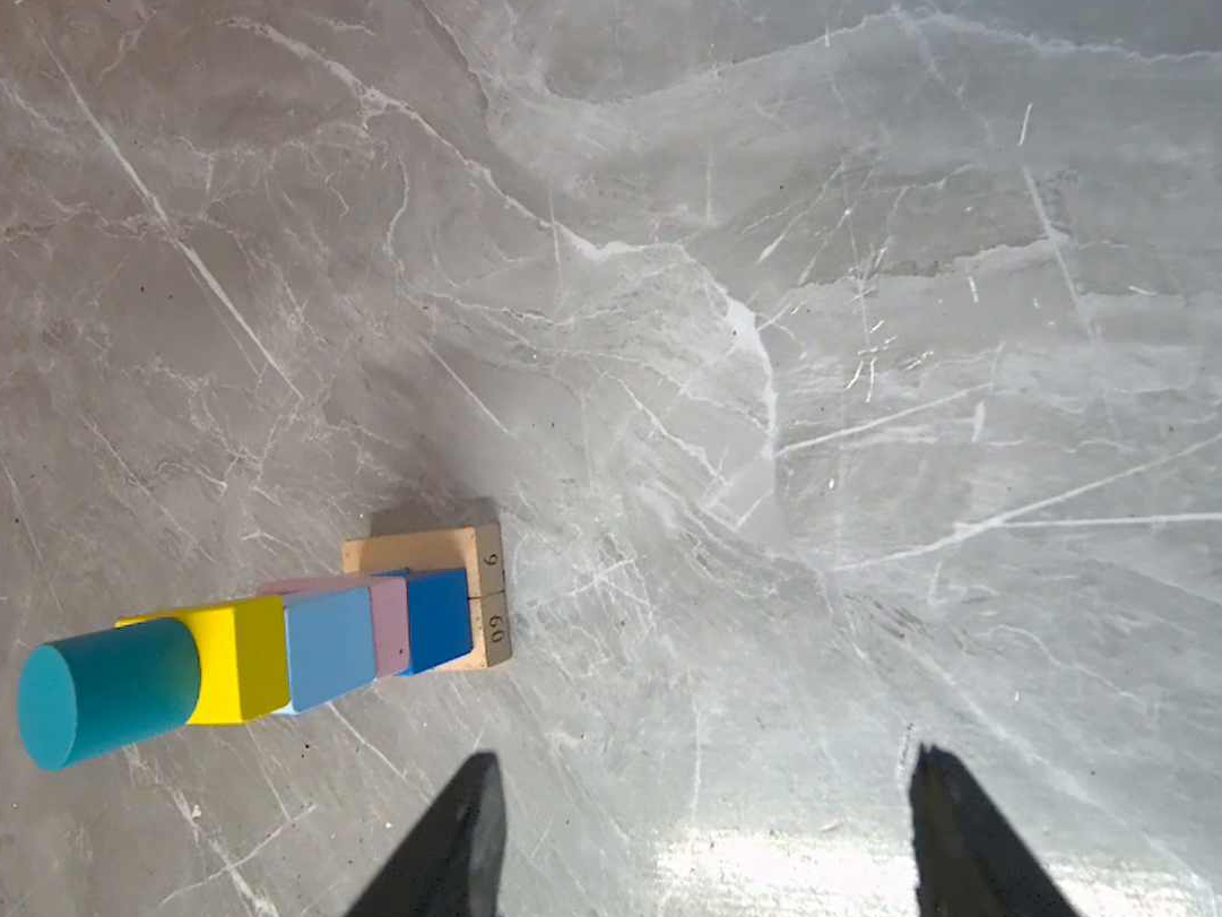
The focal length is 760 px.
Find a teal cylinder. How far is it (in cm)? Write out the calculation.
Pixel: (105, 686)
Edges: (89, 633), (127, 745)
Size in pixels = sqrt((127 - 89)^2 + (745 - 633)^2) = 118 px
Real size ≈ 3.0 cm
Depth = focal length * real size / size in pixels = 760 * 3.0 / 118 = 19.3 cm
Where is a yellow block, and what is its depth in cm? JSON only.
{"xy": [241, 640], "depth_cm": 21.4}
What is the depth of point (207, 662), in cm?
21.8
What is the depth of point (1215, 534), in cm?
20.0
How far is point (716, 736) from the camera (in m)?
0.259
